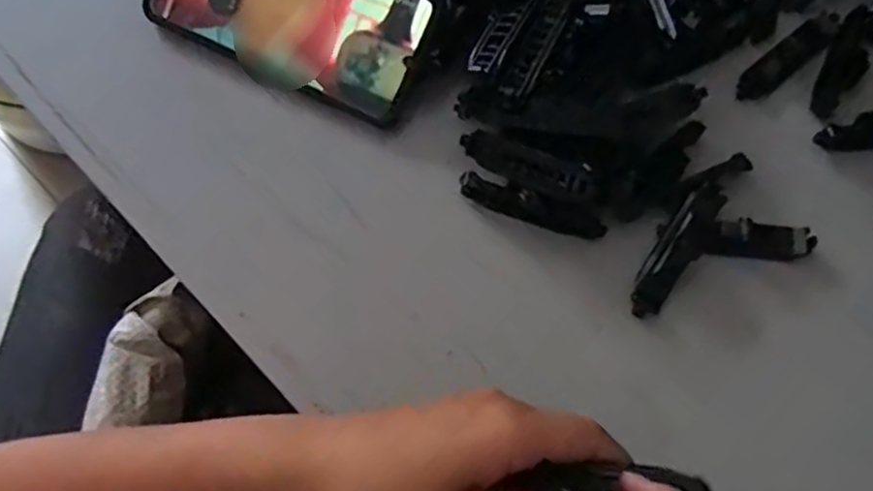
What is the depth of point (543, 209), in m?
0.395
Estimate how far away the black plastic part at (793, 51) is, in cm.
43.9
